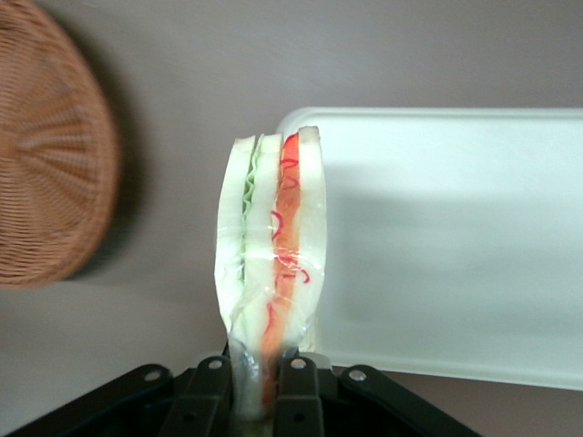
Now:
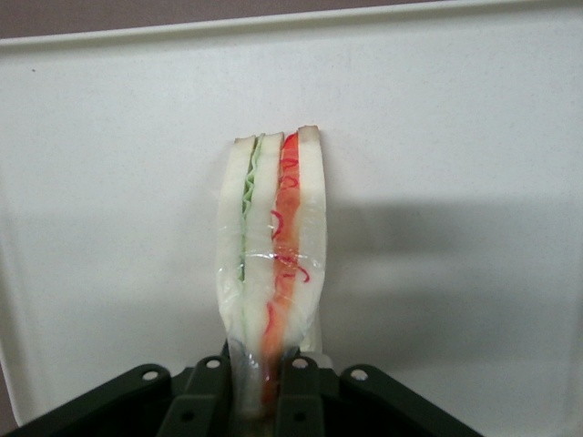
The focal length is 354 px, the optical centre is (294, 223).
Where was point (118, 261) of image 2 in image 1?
[363, 243]
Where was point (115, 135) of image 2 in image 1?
[380, 166]
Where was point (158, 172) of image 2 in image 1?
[403, 191]
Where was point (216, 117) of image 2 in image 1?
[449, 161]
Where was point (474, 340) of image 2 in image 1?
out of view
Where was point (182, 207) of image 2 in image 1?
[414, 213]
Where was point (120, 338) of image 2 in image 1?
[352, 292]
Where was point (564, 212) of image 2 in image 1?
out of view
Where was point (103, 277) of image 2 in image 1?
[350, 252]
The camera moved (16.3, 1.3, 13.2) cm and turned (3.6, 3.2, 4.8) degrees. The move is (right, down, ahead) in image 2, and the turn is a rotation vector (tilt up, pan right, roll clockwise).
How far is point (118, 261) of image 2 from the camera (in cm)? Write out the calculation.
Match in image 1: (363, 243)
Lens distortion: small
With the camera's turn undone = (363, 243) rotated by (-3.6, -3.2, -4.8) degrees = (345, 260)
Disparity in x = 345 - 118 = 227 px
Pixels from centre = 345 - 294 = 51 px
Depth = (focal length · move right - pixels from centre · move ahead) / disparity = (354 · 16.3 - 51 · 13.2) / 227 = (5770.2 - 673.2) / 227 = 5097 / 227 = 22.5 cm
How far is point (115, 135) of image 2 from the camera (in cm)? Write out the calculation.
Match in image 1: (380, 166)
Lens distortion: small
With the camera's turn undone = (380, 166) rotated by (-3.6, -3.2, -4.8) degrees = (355, 183)
Disparity in x = 355 - 115 = 240 px
Pixels from centre = 355 - 294 = 61 px
Depth = (focal length · move right - pixels from centre · move ahead) / disparity = (354 · 16.3 - 61 · 13.2) / 240 = (5770.2 - 805.2) / 240 = 4965 / 240 = 20.7 cm
